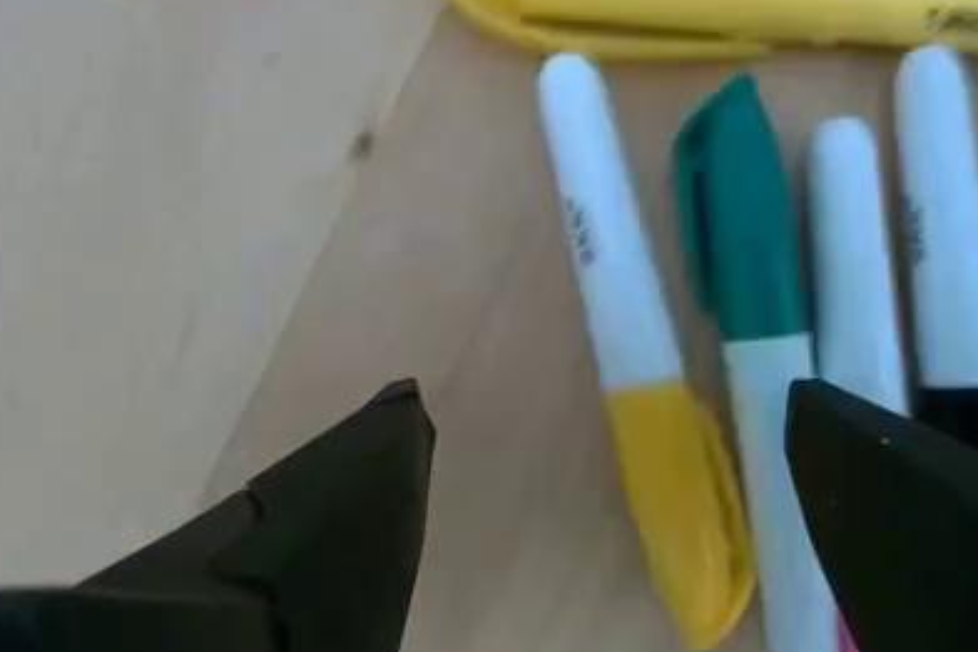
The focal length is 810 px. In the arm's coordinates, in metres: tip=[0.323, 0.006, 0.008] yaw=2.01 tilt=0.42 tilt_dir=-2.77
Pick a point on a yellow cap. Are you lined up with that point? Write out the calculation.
Yellow cap: pixel (678, 486)
Going straight down, the gripper lands at: (594, 404)
Offset right in the picture ≈ 0.012 m
Offset up in the picture ≈ -0.011 m
Picture right, in the arm's axes = (cos(yaw), sin(yaw)) = (cos(2.01), sin(2.01)) = (-0.425, 0.905)
Picture up, in the arm's axes = (-sin(yaw), cos(yaw)) = (-0.905, -0.425)
Move = offset right × picture right + offset up × picture up = 0.012 × (-0.425, 0.905) + (-0.011) × (-0.905, -0.425) = (0.005, 0.016) m
Target = tip + move = (0.323, 0.006) + (0.005, 0.016) = (0.328, 0.022) m
Length of the move = √(0.005² + 0.016²) = 0.017 m
Lined up (within 0.02 m)? 0.017 < 0.02, so yes
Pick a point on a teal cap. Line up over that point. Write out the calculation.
Teal cap: pixel (735, 212)
Going straight down, the gripper lands at: (594, 404)
Offset right in the picture ≈ 0.021 m
Offset up in the picture ≈ 0.028 m
Picture right, in the arm's axes = (cos(yaw), sin(yaw)) = (cos(2.01), sin(2.01)) = (-0.425, 0.905)
Picture up, in the arm's axes = (-sin(yaw), cos(yaw)) = (-0.905, -0.425)
Move = offset right × picture right + offset up × picture up = 0.021 × (-0.425, 0.905) + 0.028 × (-0.905, -0.425) = (-0.034, 0.007) m
Target = tip + move = (0.323, 0.006) + (-0.034, 0.007) = (0.289, 0.013) m
Length of the move = √((-0.034)² + 0.007²) = 0.035 m
Lined up to begin with (within 0.02 m)? 0.035 ≥ 0.02, so no
